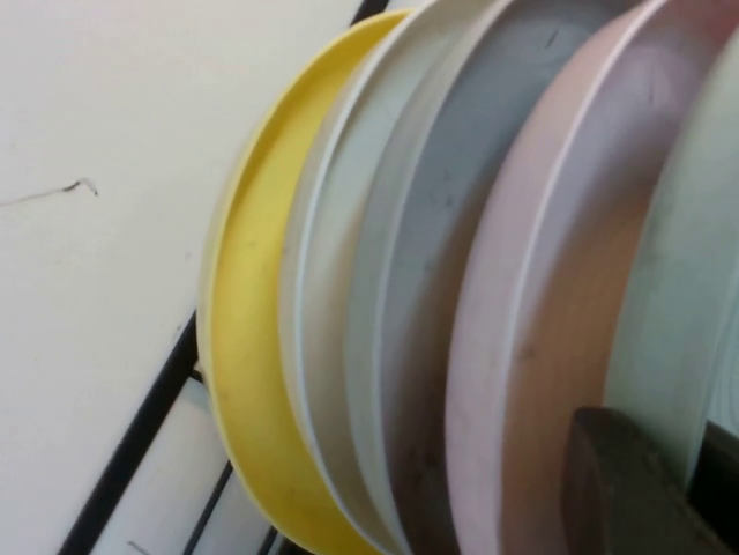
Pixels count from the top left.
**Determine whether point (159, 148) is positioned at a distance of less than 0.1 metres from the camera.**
no

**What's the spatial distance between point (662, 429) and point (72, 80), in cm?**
22.4 centimetres

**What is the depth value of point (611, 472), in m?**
0.092 metres

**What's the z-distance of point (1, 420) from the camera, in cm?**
24.2 centimetres

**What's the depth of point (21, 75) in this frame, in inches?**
9.3 inches

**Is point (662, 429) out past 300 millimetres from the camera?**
no

